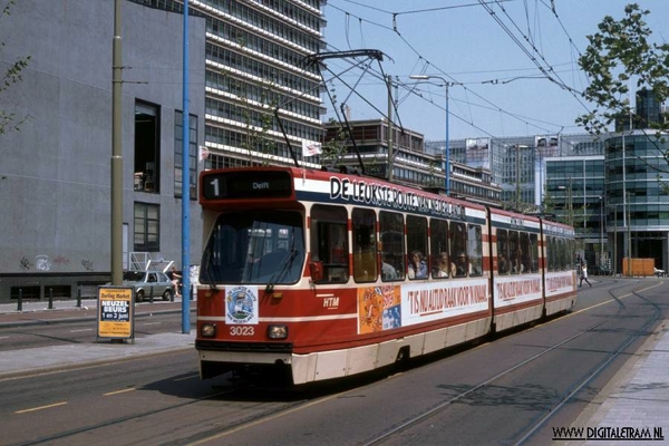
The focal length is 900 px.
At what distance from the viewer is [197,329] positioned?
12508 mm

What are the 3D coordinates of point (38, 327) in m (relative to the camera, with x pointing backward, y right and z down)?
(-28.89, -9.45, 3.33)

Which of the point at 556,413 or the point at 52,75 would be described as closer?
the point at 556,413

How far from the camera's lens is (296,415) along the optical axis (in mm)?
10969

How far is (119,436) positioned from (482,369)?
26.0 feet

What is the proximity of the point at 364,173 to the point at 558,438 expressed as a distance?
6.08 meters

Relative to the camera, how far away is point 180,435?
9.58 metres

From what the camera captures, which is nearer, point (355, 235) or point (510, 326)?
point (355, 235)

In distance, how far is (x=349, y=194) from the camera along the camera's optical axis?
43.0 feet

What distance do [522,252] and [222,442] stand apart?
620 inches

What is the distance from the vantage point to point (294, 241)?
12.1 metres

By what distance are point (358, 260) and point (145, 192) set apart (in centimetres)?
4385

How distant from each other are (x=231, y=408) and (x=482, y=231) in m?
9.86

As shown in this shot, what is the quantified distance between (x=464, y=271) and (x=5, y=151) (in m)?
32.7

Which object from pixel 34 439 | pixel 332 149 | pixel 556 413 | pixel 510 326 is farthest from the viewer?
pixel 332 149

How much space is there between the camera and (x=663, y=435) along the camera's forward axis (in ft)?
29.9

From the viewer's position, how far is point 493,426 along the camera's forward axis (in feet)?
34.0

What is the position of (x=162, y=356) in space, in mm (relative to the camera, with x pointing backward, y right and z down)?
(-18812, -3581, 2770)

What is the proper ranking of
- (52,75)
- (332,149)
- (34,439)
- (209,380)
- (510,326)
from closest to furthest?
(34,439)
(209,380)
(510,326)
(332,149)
(52,75)

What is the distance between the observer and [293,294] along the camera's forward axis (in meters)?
11.8

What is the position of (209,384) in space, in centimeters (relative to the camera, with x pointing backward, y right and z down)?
(-1391, -193, 248)

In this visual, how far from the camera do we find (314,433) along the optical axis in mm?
9766

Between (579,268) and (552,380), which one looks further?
(579,268)
